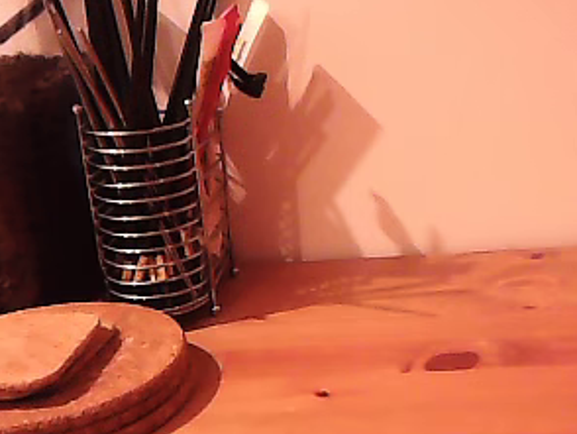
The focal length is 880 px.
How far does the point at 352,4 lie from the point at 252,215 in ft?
0.55

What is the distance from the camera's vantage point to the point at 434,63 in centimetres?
63.3

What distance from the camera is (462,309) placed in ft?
1.88

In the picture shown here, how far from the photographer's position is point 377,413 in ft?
1.47

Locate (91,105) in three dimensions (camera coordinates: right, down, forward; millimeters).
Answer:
(-118, -67, 544)

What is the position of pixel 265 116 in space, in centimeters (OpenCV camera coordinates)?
(-1.6, -7.3, 65.2)

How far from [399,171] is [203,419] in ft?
0.90

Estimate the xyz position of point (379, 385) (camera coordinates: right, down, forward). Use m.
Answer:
(0.050, 0.093, 0.479)

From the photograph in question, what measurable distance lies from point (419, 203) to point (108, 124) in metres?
0.24

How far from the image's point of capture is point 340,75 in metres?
0.64

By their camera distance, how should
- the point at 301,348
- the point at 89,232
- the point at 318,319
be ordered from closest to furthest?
the point at 301,348 → the point at 318,319 → the point at 89,232

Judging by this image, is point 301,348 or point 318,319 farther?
point 318,319

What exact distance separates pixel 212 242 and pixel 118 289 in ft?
0.24

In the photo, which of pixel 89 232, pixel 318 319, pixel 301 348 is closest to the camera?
pixel 301 348

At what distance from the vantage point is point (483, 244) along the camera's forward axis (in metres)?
0.67

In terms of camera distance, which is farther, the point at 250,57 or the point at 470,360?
the point at 250,57

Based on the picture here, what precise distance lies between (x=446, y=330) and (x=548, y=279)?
11.0 centimetres

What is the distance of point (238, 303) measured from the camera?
2.050 ft

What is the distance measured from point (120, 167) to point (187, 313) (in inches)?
4.46

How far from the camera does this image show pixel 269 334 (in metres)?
0.56

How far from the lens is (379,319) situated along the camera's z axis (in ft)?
1.86

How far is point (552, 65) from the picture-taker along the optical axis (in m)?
0.63

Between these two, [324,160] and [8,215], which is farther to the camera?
[324,160]
